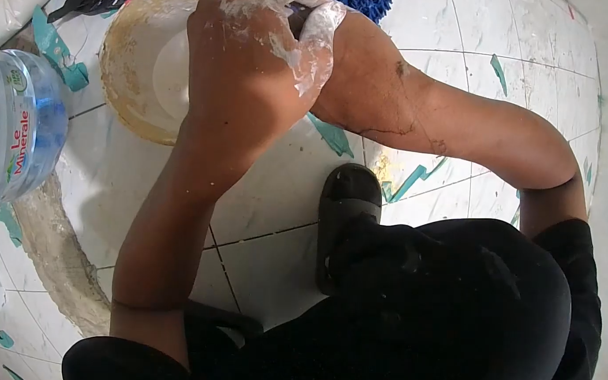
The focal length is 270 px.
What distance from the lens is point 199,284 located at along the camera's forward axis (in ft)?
1.548

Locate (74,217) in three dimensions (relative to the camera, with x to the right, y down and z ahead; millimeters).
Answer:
(-427, 54, 371)

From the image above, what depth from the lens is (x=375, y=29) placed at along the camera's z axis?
0.148 metres

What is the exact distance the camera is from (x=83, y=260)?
0.390 m

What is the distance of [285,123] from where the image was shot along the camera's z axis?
0.434 ft

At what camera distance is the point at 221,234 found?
1.510ft

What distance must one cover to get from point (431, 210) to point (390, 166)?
0.159 m

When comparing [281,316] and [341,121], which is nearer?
[341,121]

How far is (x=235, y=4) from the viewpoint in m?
0.095

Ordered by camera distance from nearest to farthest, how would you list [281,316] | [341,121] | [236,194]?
[341,121] → [236,194] → [281,316]

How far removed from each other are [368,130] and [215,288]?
44.3cm

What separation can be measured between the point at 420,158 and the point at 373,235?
188 millimetres

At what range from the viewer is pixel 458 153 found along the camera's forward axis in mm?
169

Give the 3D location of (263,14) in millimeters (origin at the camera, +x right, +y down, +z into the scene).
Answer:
(-16, -76, 99)

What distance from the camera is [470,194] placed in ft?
1.937

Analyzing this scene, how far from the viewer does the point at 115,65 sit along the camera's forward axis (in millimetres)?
208

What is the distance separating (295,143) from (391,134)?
292 millimetres

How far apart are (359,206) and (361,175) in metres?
0.053

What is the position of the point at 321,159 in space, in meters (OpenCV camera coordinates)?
(0.031, -0.053, 0.463)

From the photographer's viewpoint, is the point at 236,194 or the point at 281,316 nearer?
the point at 236,194

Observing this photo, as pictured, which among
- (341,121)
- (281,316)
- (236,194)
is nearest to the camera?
(341,121)

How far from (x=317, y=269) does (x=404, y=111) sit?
1.365ft
